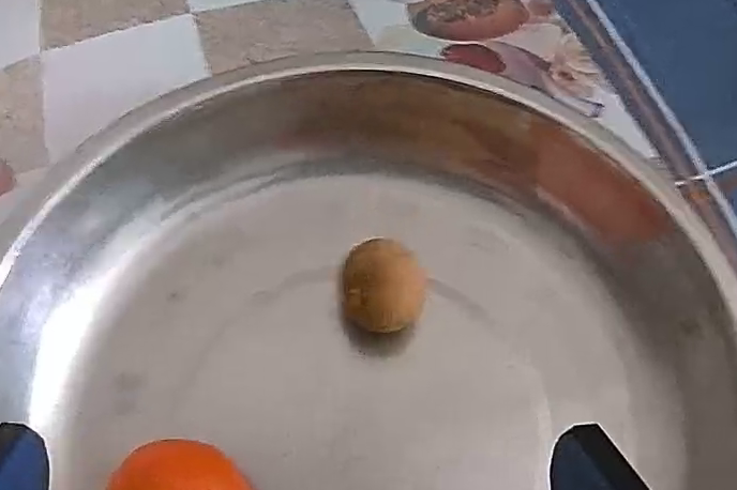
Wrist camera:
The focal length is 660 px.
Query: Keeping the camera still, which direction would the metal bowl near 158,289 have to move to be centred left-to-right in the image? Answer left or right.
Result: Right
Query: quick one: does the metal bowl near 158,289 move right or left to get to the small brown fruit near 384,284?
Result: Right
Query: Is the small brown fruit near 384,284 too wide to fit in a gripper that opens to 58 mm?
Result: Nope
